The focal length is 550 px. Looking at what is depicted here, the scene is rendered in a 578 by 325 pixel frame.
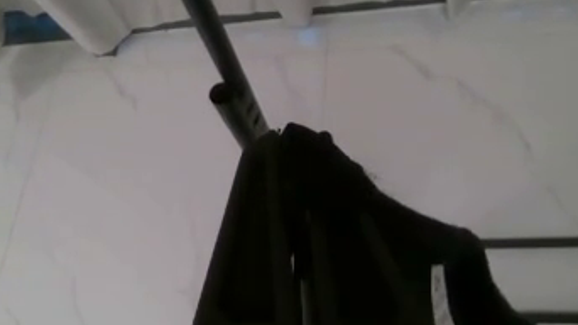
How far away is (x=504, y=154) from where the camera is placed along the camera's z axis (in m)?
1.205

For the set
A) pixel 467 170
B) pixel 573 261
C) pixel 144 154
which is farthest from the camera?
pixel 144 154

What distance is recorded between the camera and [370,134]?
1282 millimetres

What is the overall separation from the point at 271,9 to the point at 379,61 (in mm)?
319

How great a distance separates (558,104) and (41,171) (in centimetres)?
125.3

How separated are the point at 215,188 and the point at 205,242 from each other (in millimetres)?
137

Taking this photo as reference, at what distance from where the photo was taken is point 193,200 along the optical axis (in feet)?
4.243

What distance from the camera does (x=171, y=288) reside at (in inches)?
47.67

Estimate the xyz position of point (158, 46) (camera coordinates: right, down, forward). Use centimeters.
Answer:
(-36.6, -32.2, 150.6)

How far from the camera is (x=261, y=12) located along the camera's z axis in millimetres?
1467

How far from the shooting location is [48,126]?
4.808 ft

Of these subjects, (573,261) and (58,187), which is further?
(58,187)

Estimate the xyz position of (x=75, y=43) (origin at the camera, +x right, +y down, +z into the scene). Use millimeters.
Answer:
(-631, -352, 1569)

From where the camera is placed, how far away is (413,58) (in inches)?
52.92

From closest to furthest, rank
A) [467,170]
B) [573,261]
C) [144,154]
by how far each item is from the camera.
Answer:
1. [573,261]
2. [467,170]
3. [144,154]

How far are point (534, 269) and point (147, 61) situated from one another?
106.3cm

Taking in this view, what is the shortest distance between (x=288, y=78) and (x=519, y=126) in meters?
0.539

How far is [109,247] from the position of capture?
127.9 cm

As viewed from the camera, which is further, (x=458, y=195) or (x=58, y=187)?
(x=58, y=187)

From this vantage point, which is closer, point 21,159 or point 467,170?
point 467,170

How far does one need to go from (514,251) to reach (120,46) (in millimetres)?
1130

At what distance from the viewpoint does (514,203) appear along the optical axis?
1.157 metres

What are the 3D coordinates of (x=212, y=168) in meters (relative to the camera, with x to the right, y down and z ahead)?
(-0.188, 0.015, 1.320)
